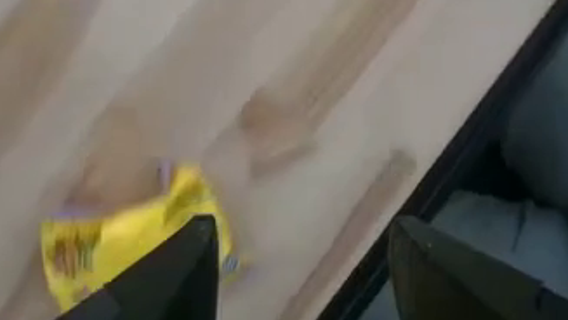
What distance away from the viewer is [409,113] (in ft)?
0.89

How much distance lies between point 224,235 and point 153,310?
17.3cm

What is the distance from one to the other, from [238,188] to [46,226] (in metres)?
0.08

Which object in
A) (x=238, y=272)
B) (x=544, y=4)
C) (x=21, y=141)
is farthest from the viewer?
(x=544, y=4)

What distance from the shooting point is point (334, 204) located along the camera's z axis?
0.875ft

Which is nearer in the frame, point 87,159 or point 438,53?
point 87,159

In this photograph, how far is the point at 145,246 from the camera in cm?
21.1

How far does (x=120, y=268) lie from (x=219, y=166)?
58 mm

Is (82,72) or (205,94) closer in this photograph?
(82,72)

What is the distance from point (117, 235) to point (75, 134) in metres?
0.04

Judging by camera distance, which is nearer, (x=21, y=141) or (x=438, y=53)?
(x=21, y=141)

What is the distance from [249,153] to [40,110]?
8.6 centimetres

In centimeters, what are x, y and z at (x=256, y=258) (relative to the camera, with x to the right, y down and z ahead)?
(-1.3, 4.4, 25.6)

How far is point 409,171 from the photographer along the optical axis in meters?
0.28

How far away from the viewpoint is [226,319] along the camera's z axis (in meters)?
0.26

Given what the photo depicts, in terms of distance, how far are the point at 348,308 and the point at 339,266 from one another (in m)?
0.02

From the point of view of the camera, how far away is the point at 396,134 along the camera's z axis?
27.1 cm

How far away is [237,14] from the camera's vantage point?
22.2 centimetres

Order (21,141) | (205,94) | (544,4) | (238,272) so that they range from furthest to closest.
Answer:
(544,4)
(238,272)
(205,94)
(21,141)

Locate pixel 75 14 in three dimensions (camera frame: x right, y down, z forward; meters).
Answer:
(-0.075, -0.052, 0.197)

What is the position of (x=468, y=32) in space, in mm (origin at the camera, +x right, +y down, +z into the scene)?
(88, -61, 273)

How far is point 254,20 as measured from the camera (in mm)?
226

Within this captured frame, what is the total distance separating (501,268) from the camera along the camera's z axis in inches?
3.34
